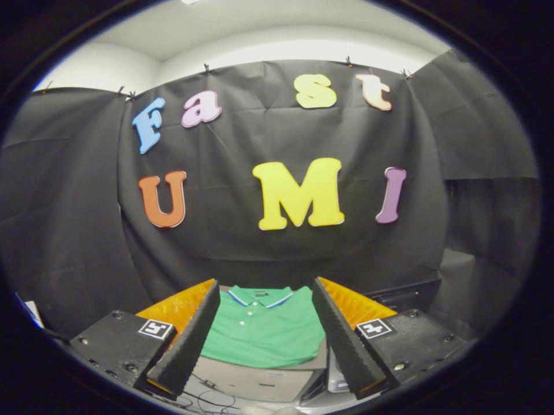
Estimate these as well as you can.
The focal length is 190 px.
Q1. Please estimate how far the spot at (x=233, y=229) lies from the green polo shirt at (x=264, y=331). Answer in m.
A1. 0.565 m

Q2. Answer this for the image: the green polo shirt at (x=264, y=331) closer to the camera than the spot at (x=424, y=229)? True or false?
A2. true

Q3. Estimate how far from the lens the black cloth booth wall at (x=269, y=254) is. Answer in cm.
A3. 81.5 cm

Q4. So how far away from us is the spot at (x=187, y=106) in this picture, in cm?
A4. 72.4 cm

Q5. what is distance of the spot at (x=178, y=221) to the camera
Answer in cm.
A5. 80.3 cm

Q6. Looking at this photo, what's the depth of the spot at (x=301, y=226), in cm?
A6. 78.5 cm

